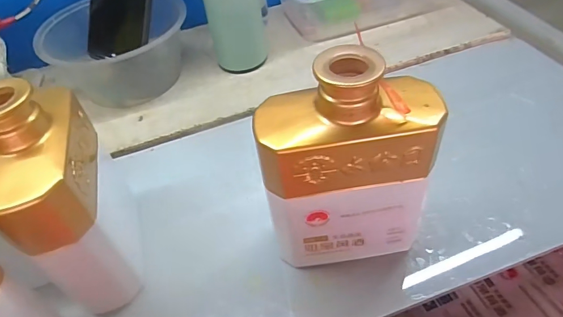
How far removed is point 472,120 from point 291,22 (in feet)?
0.90

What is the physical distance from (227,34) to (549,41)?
38.8cm

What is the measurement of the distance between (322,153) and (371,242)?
0.347ft

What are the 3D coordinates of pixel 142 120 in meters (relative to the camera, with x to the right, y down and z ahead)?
(-0.157, -0.043, 0.446)

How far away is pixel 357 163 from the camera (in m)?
0.23

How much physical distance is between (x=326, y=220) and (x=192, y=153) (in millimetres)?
190

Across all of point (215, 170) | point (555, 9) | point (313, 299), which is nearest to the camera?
point (313, 299)

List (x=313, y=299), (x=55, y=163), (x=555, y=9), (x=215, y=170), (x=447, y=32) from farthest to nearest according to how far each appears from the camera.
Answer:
(x=555, y=9) > (x=447, y=32) > (x=215, y=170) > (x=313, y=299) > (x=55, y=163)

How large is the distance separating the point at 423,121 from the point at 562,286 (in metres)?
0.31

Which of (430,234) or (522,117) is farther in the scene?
(522,117)

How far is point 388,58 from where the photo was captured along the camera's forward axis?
19.07 inches

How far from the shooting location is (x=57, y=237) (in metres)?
0.25

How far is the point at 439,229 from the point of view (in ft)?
1.08

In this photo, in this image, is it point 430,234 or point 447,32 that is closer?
point 430,234

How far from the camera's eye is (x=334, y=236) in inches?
11.40

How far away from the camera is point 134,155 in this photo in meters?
0.42

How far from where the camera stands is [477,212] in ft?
1.14

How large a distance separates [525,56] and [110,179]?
0.48 m

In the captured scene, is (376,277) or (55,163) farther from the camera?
(376,277)

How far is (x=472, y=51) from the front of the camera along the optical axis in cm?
48.2

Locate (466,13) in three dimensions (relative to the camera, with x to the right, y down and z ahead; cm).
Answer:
(24.8, -19.4, 53.4)

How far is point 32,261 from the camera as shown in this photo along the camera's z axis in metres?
0.25

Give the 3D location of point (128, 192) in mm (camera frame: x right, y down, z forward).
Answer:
(-144, 31, 377)
